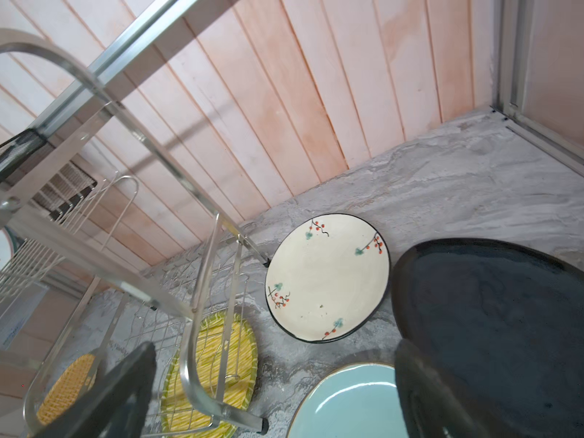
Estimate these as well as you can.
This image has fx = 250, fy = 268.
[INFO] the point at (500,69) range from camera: 42 centimeters
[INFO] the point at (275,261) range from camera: 44 centimeters
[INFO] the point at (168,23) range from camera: 33 centimeters
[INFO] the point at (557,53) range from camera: 36 centimeters
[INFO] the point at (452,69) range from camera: 43 centimeters
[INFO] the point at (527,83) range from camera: 42 centimeters
